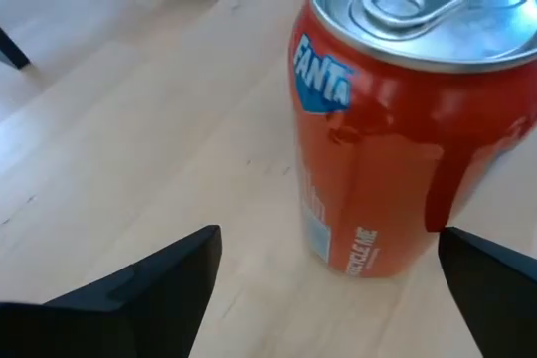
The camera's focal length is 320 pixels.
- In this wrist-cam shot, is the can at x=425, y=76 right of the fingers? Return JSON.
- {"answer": true}
